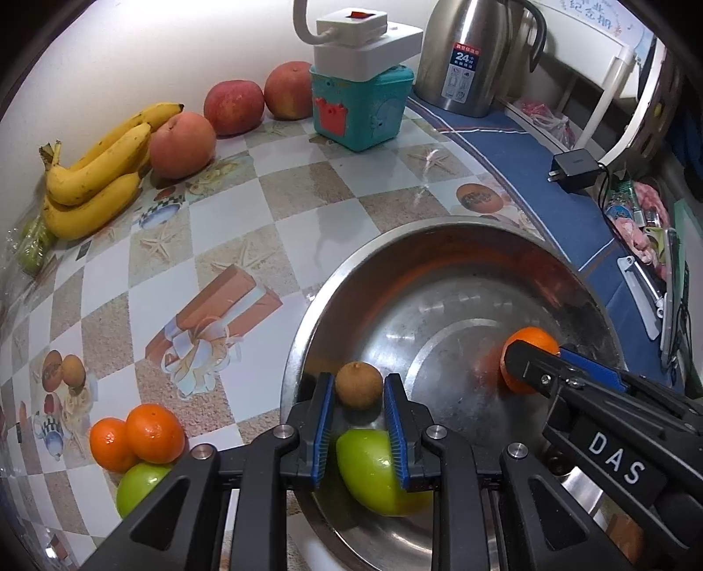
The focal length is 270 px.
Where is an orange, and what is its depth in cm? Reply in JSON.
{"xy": [154, 431], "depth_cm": 10.0}
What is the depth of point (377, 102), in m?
0.184
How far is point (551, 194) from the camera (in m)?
0.241
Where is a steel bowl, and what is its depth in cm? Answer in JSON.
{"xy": [425, 304], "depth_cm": 16.9}
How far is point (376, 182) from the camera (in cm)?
21.3
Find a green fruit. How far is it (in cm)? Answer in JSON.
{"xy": [364, 460], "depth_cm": 10.5}
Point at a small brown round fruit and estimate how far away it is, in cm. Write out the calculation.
Location: (360, 381)
Opposite edges: (359, 361), (359, 409)
Size in the image = 409 - 361 = 48 px
True size ≈ 2.3 cm
Distance = focal length × true size / size in the image = 270 × 2.3 / 48 = 12.9 cm
